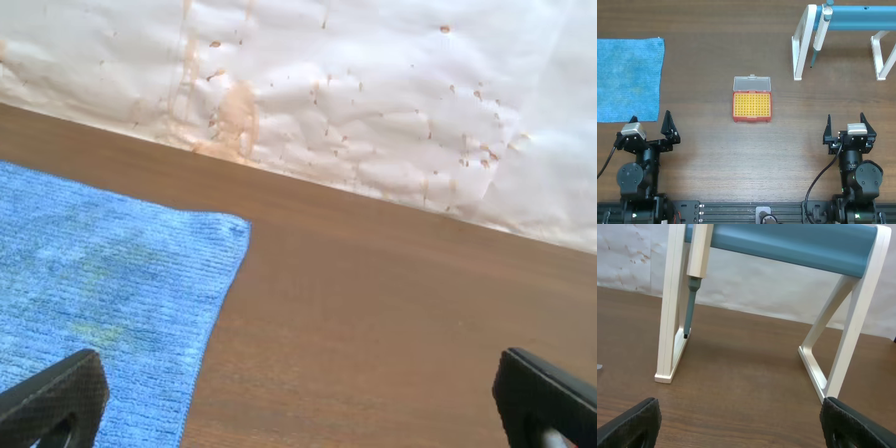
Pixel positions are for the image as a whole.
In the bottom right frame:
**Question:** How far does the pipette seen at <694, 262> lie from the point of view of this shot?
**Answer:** 25.5 cm

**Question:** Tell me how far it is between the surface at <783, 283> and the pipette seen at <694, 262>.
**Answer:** 39.0 cm

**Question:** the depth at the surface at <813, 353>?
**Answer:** 50.1 cm

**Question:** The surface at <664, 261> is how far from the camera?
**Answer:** 55.6 cm

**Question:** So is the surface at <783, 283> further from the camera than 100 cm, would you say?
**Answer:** no

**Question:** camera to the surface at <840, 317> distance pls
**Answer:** 66.4 cm

